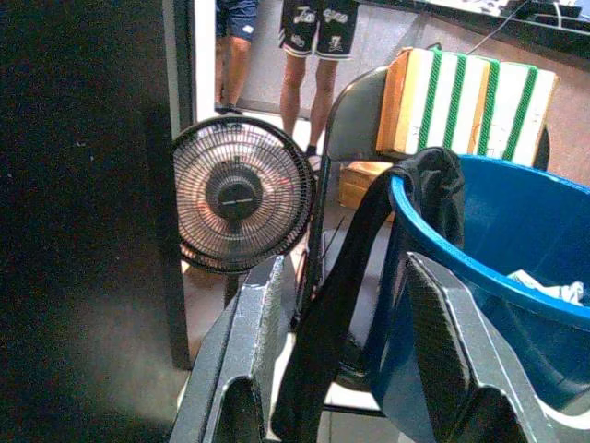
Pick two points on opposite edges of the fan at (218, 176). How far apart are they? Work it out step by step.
Real size ≈ 31.0 cm
Edges: (182, 133), (284, 253)
Size in pixels = √((284 − 182)² + (253 − 133)²) = 157 px
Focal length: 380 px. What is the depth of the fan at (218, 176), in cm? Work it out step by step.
Distance = focal length × real size ÷ size in pixels = 380 × 31.0 ÷ 157 = 75.0 cm
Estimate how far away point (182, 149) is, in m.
0.670
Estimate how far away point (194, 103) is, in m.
1.183
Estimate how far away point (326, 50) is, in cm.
142.7
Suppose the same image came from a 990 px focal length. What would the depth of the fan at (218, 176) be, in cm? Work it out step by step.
Distance = focal length × real size ÷ size in pixels = 990 × 31.0 ÷ 157 = 195.5 cm
